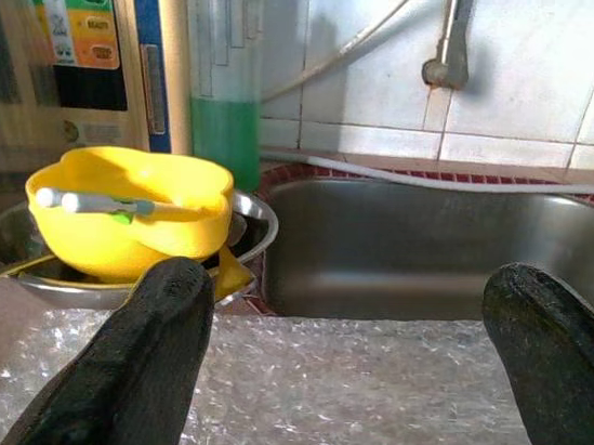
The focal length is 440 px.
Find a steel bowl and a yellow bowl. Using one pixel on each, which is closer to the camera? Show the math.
Steel bowl: at (8, 238), depth ≈ 23.8 cm
Yellow bowl: at (108, 249), depth ≈ 20.3 cm
Depths: 20.3 < 23.8
Answer: yellow bowl
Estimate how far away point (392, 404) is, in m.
0.164
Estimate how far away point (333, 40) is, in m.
0.511
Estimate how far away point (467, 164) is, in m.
0.579
